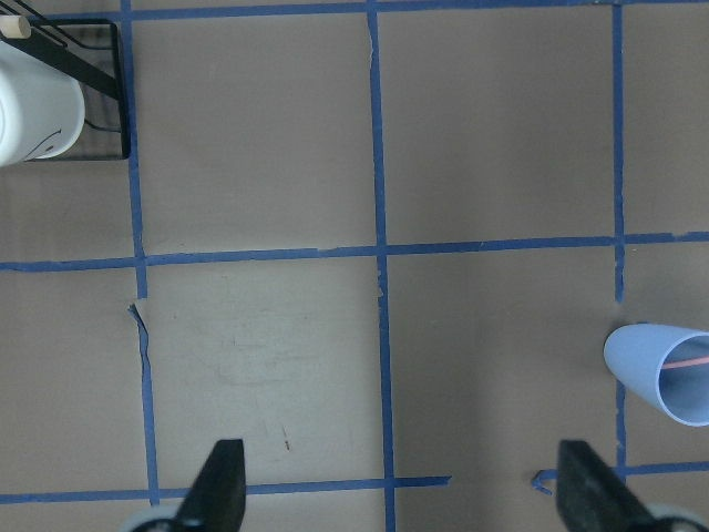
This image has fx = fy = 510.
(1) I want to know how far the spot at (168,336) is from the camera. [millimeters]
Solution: ~514 mm.
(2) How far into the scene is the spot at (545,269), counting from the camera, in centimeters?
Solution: ~51.8 cm.
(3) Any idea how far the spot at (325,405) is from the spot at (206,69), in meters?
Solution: ~0.353 m.
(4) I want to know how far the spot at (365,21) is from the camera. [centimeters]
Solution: ~50.2 cm.
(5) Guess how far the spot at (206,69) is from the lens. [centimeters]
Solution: ~50.1 cm.
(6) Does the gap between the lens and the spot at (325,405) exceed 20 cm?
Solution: Yes.
